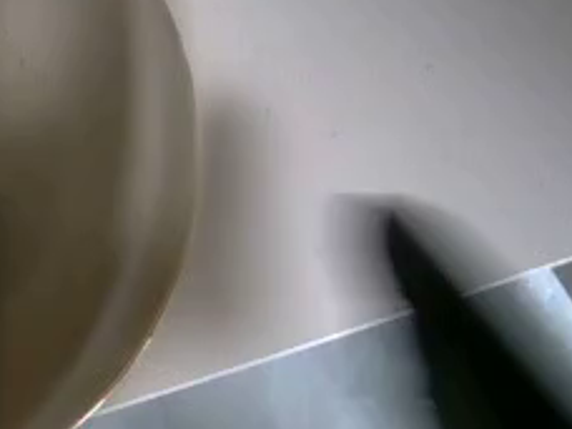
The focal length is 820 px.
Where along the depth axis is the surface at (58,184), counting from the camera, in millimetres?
Close to 155 mm.
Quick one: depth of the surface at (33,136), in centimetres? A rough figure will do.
15 cm, roughly.
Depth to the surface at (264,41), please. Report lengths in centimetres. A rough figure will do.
That's 20 cm.
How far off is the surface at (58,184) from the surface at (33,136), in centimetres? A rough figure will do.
Estimated: 1 cm.
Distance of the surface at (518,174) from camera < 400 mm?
yep
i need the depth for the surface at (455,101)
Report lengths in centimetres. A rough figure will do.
The depth is 20 cm.
